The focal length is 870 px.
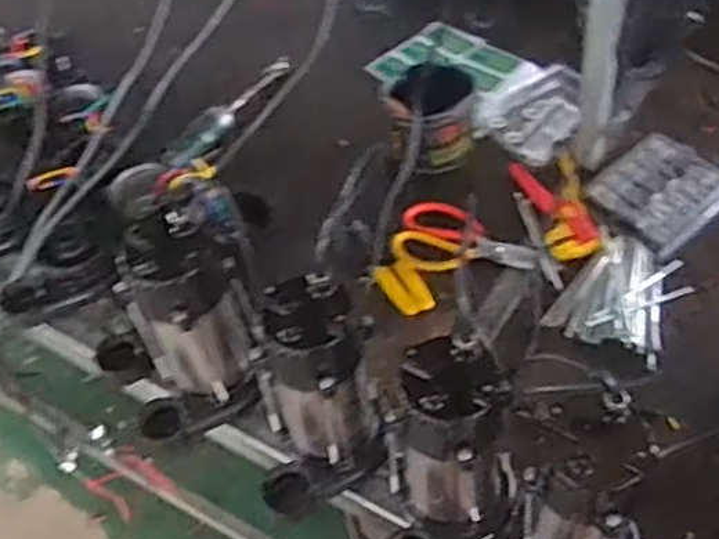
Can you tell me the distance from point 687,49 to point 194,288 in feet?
2.531

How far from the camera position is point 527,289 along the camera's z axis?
41.37 inches

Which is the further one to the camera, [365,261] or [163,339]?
[365,261]

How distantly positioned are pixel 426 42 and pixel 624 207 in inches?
18.70

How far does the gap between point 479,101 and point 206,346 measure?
59.5cm

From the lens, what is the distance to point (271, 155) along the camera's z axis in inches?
56.96

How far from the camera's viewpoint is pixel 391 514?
0.898 metres

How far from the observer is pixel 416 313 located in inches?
41.83

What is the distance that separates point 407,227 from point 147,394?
0.387 meters

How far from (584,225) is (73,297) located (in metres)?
0.637

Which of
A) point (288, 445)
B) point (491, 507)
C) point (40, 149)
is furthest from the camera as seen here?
point (40, 149)

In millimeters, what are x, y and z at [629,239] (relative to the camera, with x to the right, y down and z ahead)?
(343, -38, 1075)

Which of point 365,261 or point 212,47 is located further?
point 212,47

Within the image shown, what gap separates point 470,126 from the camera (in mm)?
1257

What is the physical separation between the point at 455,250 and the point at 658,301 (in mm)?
259

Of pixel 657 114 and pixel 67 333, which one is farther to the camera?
pixel 657 114

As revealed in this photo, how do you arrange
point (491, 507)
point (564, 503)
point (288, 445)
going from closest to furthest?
point (564, 503) → point (491, 507) → point (288, 445)

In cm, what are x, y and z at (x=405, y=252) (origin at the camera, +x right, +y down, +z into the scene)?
(6.0, -2.2, 109.6)

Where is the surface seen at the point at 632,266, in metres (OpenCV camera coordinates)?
(0.341, -0.004, 1.059)

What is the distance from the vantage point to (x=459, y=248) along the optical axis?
110.0cm

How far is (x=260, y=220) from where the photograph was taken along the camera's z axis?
110.6 centimetres

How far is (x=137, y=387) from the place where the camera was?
106.8cm

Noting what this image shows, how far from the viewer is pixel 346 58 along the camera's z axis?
4.486ft
